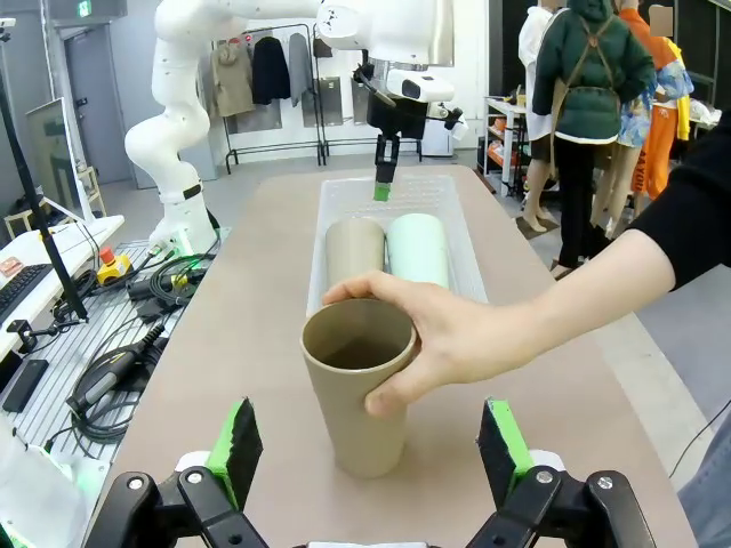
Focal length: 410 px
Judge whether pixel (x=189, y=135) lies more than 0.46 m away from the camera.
yes
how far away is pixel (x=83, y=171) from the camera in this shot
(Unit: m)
2.75 m
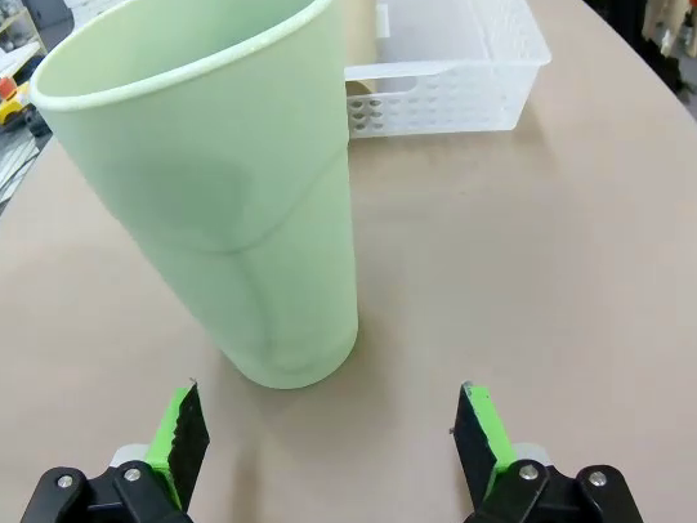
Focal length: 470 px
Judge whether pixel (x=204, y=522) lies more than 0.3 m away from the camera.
no
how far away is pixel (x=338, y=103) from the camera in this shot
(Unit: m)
0.12 m
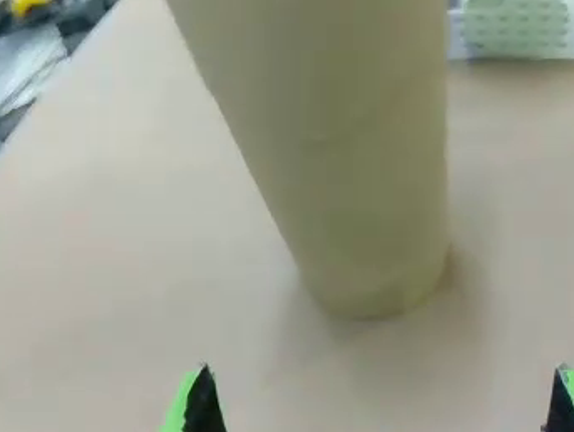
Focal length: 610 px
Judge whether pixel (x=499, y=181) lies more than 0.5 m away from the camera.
no
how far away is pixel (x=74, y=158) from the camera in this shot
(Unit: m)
0.39 m
